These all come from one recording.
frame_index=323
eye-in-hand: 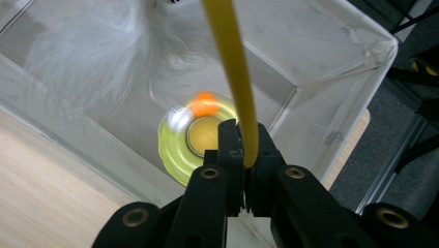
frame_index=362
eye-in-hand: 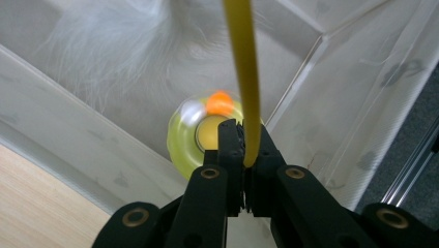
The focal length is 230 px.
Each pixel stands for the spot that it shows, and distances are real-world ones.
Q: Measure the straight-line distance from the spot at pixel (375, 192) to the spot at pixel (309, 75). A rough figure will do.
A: approximately 98 cm
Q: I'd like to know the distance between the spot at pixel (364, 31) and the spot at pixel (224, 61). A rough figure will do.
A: approximately 16 cm
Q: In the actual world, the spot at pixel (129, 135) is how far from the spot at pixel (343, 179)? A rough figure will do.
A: approximately 25 cm
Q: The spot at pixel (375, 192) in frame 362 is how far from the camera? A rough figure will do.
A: approximately 100 cm
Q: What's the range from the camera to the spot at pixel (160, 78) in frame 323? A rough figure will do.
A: approximately 39 cm
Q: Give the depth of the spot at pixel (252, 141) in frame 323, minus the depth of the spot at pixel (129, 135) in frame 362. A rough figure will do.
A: -22 cm
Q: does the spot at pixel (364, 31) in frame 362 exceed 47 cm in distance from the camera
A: no
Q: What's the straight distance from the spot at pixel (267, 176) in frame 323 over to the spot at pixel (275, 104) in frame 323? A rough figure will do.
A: approximately 35 cm
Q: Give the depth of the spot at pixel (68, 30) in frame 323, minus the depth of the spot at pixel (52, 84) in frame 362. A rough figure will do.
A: 8 cm
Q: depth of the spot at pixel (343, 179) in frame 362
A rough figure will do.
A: approximately 13 cm
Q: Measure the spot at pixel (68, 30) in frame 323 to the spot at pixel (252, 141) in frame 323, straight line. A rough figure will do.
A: approximately 43 cm
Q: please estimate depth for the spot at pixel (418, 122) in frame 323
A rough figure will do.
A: approximately 119 cm
